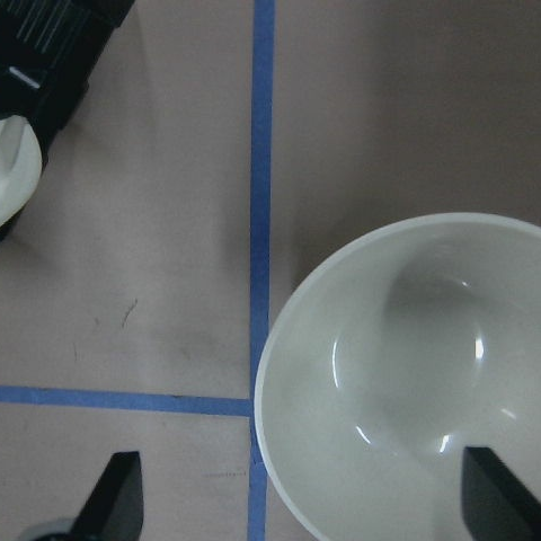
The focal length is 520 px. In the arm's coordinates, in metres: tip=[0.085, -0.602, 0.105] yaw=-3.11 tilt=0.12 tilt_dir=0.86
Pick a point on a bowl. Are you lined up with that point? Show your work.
Bowl: pixel (449, 333)
Going straight down, the gripper lands at: (298, 344)
Gap right in the picture ≈ 0.074 m
Gap up in the picture ≈ 0.007 m
Picture right, in the arm's axes = (cos(yaw), sin(yaw)) = (cos(-3.11), sin(-3.11)) = (-1.000, -0.032)
Picture up, in the arm's axes = (-sin(yaw), cos(yaw)) = (0.032, -1.000)
Move = gap right × picture right + gap up × picture up = 0.074 × (-1.000, -0.032) + 0.007 × (0.032, -1.000) = (-0.074, -0.009) m
New position = tip + move = (0.085, -0.602) + (-0.074, -0.009) = (0.011, -0.611) m
Distance to move = √((-0.074)² + (-0.009)²) = 0.075 m
Lined up (within 0.02 m)? 0.075 ≥ 0.02, so no
